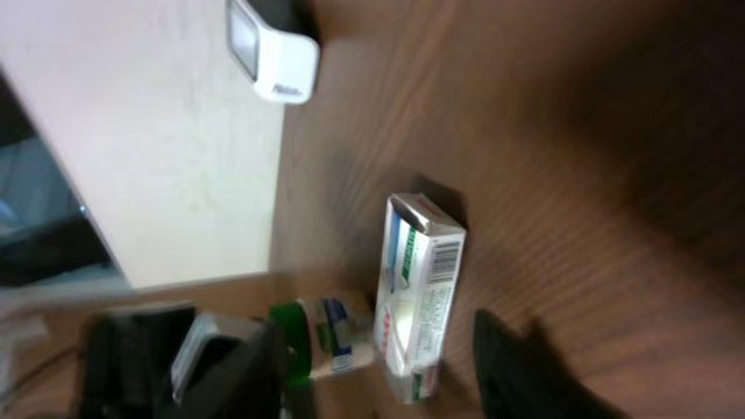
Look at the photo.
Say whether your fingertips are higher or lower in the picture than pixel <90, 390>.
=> higher
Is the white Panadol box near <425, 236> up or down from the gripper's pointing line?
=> down
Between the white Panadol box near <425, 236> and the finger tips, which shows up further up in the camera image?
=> the white Panadol box near <425, 236>
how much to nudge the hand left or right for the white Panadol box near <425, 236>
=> 2.8 centimetres right
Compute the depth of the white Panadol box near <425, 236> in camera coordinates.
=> approximately 18.9 centimetres
